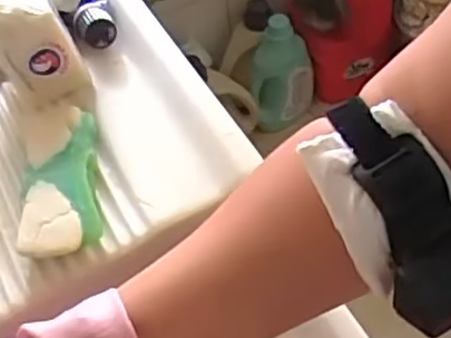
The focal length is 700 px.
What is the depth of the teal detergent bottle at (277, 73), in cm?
170.1
